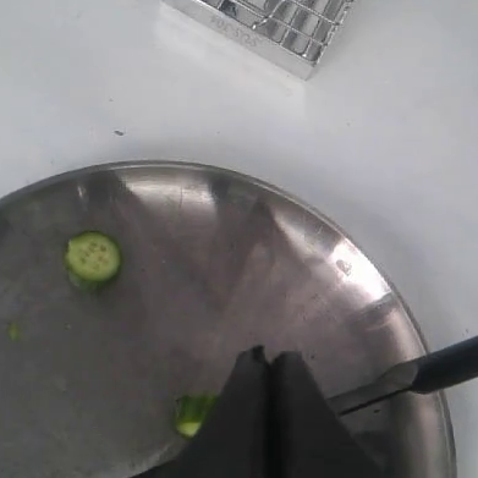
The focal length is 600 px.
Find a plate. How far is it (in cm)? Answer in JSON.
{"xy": [215, 250], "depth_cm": 31.1}
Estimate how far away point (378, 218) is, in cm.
34.9
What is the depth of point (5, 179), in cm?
29.2
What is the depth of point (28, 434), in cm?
25.2
